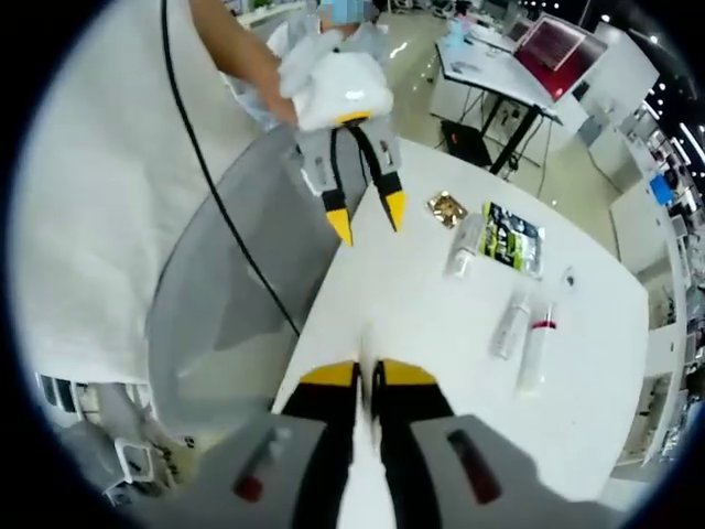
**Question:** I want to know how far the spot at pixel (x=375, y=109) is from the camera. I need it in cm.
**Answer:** 12.9

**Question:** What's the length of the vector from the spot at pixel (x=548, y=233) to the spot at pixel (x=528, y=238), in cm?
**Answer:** 8.4

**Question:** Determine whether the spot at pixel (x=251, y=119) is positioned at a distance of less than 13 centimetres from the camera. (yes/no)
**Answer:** No

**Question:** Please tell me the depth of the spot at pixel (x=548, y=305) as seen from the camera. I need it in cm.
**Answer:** 33.3

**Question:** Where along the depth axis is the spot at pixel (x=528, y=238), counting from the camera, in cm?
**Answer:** 37.5

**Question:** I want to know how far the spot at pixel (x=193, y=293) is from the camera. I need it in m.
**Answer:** 0.186

